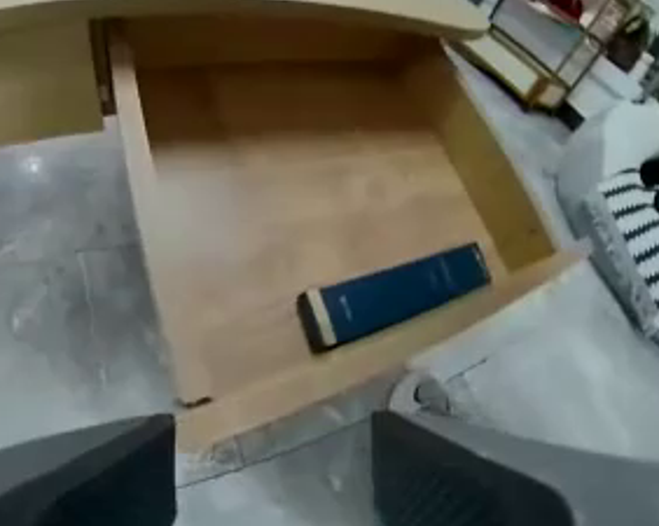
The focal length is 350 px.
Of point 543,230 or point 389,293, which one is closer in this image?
point 389,293

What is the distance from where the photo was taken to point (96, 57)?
0.706 feet

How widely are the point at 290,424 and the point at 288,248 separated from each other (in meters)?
0.318

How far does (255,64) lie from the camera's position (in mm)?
324

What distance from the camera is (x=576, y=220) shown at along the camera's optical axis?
3.228 feet

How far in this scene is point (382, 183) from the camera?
33.4 centimetres

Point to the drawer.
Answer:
(283, 181)

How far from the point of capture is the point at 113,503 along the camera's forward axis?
57mm

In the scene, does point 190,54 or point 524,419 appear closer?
point 190,54

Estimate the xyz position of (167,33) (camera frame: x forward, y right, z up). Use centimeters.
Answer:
(25.2, -13.7, 20.2)

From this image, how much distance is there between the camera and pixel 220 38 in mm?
282

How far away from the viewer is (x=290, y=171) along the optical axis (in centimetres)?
29.7

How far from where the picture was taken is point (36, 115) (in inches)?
8.61

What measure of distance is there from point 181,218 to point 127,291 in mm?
338

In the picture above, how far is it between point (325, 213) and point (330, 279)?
0.058 meters

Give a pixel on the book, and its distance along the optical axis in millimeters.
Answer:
(398, 291), 272 millimeters

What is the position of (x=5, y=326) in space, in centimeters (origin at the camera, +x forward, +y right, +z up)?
(39.9, -48.2, -10.5)

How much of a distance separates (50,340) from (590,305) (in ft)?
3.788

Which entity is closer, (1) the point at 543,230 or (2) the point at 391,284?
(2) the point at 391,284
